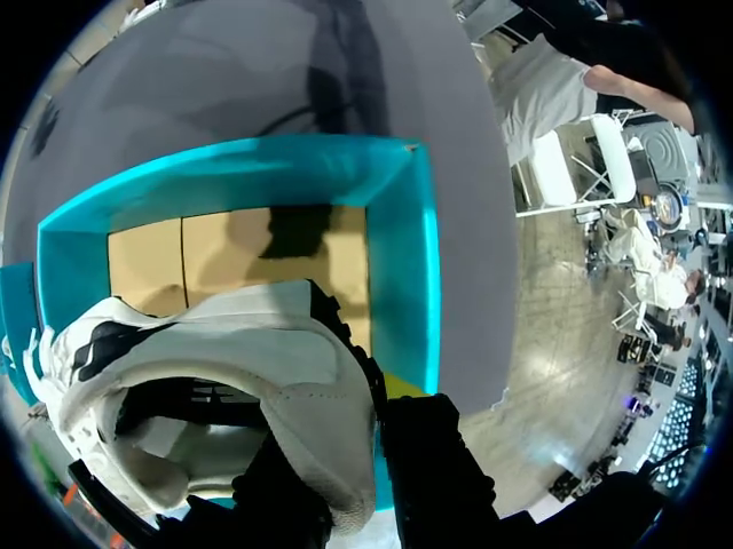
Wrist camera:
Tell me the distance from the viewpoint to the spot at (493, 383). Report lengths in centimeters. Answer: 33.3 centimeters
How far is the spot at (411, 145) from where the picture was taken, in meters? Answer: 0.122 meters
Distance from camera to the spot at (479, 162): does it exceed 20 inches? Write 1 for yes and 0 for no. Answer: 0
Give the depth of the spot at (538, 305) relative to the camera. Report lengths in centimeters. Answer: 135.6 centimeters
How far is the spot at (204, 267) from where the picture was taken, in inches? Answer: 8.8 inches
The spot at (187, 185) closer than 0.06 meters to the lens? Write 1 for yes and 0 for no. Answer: 0
